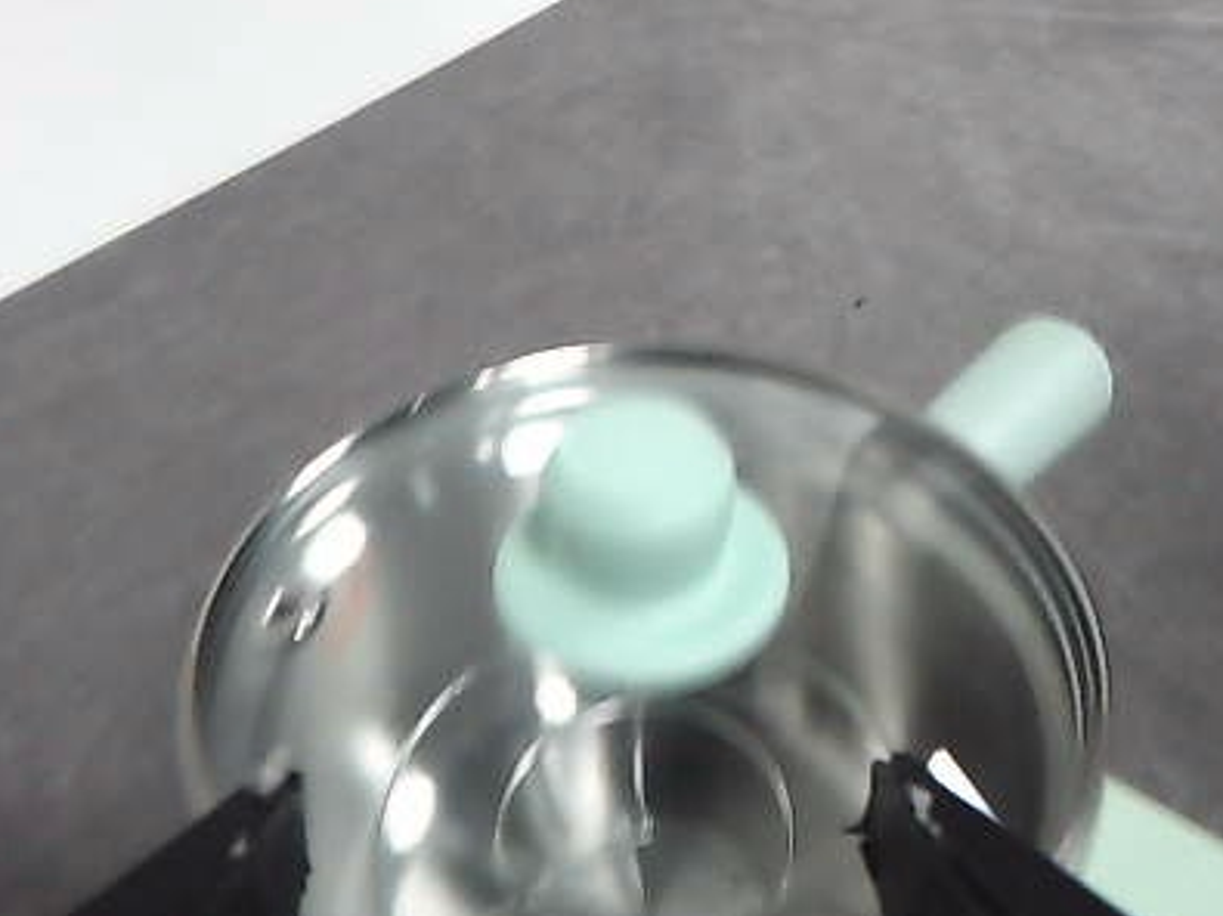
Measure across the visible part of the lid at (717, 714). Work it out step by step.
Physical span: about 15.6 cm
Edges: (184, 714), (1100, 714)
Span in the image = 1100 - 184 = 916 px
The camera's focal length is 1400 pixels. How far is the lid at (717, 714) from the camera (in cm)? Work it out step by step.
Depth = focal length * physical span / span in the image = 1400 * 15.6 / 916 = 23.8 cm
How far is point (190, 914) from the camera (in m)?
0.095
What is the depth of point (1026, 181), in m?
0.622
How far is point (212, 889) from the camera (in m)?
0.098
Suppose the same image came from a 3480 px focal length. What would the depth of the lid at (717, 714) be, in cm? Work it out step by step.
Depth = focal length * physical span / span in the image = 3480 * 15.6 / 916 = 59.3 cm
